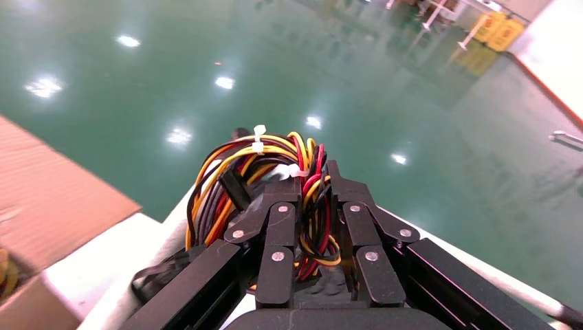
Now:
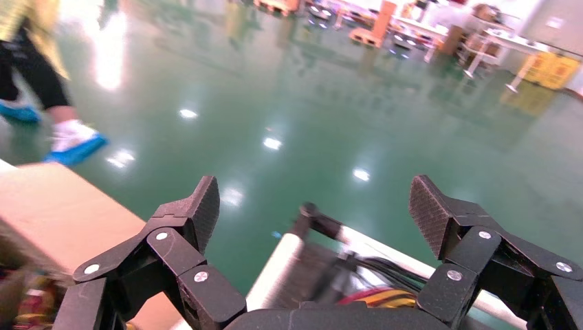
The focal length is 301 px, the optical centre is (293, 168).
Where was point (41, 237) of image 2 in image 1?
out of view
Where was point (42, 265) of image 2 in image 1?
out of view
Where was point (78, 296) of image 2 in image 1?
on the gripper
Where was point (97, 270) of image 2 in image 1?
on the gripper
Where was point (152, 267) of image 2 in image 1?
on the gripper
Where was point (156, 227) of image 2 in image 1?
on the gripper
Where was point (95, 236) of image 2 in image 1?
out of view
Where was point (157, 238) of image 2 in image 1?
on the gripper
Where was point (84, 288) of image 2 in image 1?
on the gripper
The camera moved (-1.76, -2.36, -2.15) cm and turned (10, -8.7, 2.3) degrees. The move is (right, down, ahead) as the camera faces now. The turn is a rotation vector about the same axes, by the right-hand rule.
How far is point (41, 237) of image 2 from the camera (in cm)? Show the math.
In image 1: out of view, so can't triangulate
Estimated depth ≈ 35.8 cm
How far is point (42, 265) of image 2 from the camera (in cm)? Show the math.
In image 1: out of view, so can't triangulate
Estimated depth ≈ 33.5 cm
